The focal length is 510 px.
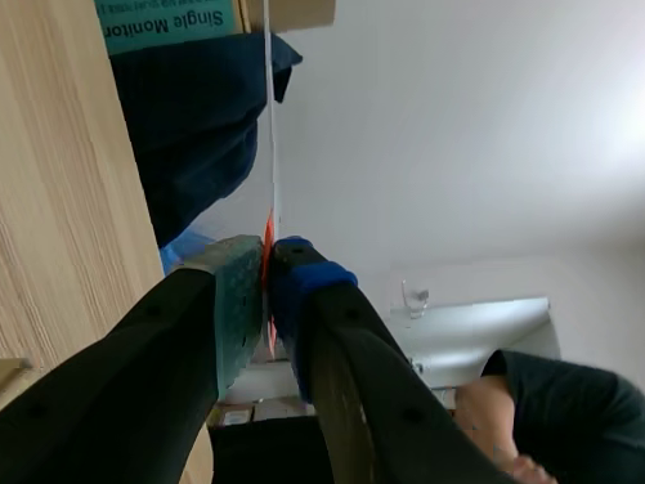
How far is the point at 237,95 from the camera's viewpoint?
1.713ft

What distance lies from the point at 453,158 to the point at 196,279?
1.596 m

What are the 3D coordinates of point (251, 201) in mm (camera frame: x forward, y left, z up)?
(1766, 248, 142)

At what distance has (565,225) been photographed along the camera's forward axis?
6.942 ft

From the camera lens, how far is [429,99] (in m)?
1.324

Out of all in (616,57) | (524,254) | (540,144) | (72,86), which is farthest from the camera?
(524,254)

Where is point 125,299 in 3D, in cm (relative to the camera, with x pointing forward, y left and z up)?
(42.1, 16.6, -4.8)

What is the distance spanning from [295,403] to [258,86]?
2.009 m

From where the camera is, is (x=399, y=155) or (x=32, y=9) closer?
(x=32, y=9)

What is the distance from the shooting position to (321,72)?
3.970 feet

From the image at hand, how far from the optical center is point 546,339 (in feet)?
7.985

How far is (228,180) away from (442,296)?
6.607ft

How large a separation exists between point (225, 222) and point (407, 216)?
70.2 centimetres

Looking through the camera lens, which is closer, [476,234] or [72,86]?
[72,86]

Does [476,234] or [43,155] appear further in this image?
[476,234]

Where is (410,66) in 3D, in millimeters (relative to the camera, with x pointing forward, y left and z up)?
(1206, -209, 421)

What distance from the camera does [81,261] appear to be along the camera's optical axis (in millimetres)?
362

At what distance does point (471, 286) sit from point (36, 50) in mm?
2360

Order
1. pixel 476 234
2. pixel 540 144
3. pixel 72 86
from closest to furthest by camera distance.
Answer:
pixel 72 86 → pixel 540 144 → pixel 476 234

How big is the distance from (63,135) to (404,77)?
3.359 ft

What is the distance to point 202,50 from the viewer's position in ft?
1.609

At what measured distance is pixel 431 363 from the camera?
9.136 ft

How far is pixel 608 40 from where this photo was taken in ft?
3.765
